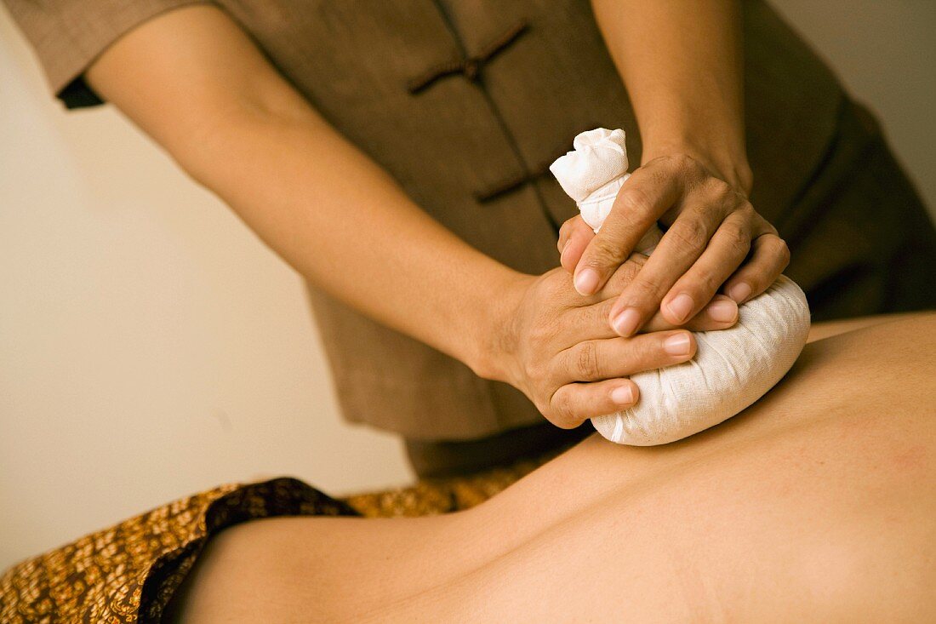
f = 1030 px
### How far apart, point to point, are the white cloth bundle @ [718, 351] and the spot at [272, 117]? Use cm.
36.8 cm

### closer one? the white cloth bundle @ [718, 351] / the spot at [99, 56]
the white cloth bundle @ [718, 351]

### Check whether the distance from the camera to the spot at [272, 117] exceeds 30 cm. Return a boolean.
true

